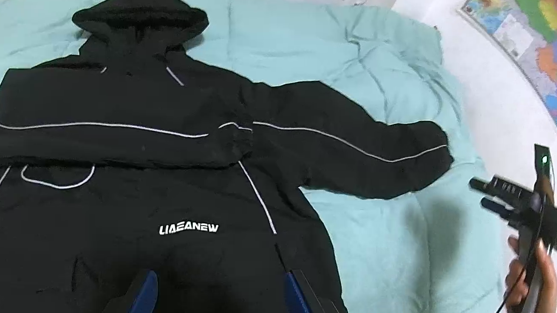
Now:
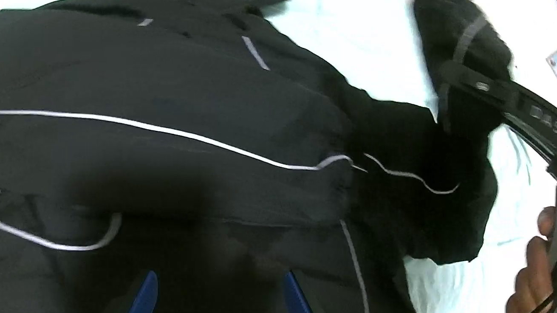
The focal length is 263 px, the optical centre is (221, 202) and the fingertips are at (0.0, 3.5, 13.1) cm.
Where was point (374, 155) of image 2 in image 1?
[268, 121]
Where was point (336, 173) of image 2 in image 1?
[227, 133]
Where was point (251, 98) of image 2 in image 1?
[167, 102]
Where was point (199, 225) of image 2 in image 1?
[145, 169]
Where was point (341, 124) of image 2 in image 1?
[234, 108]
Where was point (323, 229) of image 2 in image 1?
[223, 167]
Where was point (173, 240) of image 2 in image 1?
[125, 177]
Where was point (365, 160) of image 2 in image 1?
[258, 125]
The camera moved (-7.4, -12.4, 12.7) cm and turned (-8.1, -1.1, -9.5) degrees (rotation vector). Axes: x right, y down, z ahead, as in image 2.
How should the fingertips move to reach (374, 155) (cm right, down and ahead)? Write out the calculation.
In image 1: (268, 121)
Lens distortion: too large to triangulate
Estimated depth: about 28.0 cm
Right of the camera: about 18.8 cm
Down from the camera: about -5.7 cm
Offset = (right, down, depth) - fingertips = (18.8, -5.7, 28.0) - (0.0, 3.5, 13.1) = (18.8, -9.2, 14.9) cm
If I closed now, would that point be between the fingertips? no
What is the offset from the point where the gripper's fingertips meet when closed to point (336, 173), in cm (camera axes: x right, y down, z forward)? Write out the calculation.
In image 1: (227, 133)
Lens distortion: too large to triangulate
Estimated depth: about 25.1 cm
Right of the camera: about 11.8 cm
Down from the camera: about -3.0 cm
Offset = (right, down, depth) - fingertips = (11.8, -3.0, 25.1) - (0.0, 3.5, 13.1) = (11.8, -6.5, 12.0) cm
If I closed now, would that point be between the fingertips? no
